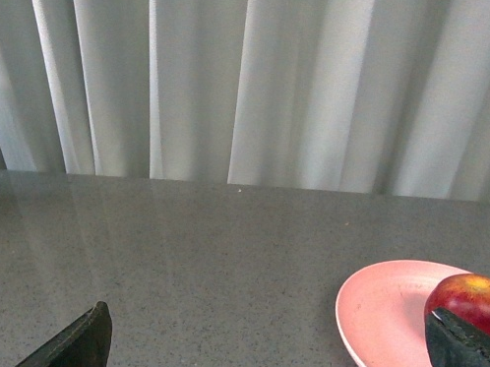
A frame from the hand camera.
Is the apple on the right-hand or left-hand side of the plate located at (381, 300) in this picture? Right.
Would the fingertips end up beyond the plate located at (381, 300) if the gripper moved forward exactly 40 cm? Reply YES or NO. YES.
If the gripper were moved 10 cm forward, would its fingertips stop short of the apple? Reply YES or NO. YES.
